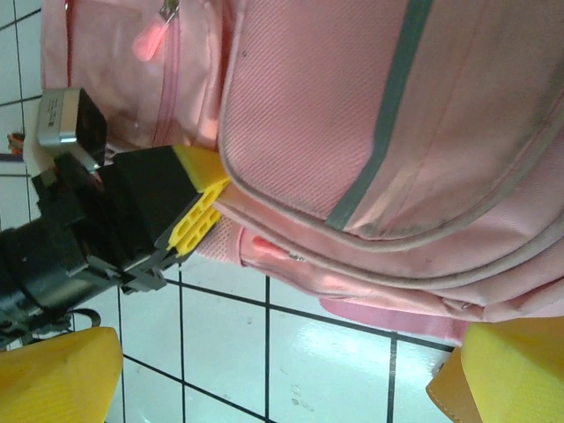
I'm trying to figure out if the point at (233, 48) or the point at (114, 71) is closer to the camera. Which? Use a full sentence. Of the point at (233, 48) and the point at (114, 71), nearest the camera position is the point at (233, 48).
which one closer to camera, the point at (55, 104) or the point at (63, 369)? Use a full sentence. Of the point at (55, 104) and the point at (63, 369), the lower depth value goes to the point at (63, 369).
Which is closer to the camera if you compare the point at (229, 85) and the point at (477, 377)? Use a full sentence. Weighing the point at (229, 85) against the point at (477, 377) for camera distance, the nearer is the point at (477, 377).
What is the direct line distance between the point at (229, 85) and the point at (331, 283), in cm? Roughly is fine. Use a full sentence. The point at (331, 283) lies at a distance from the point at (229, 85) of about 12 cm.
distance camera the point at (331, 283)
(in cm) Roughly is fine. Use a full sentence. The distance from the camera to the point at (331, 283) is 20 cm.
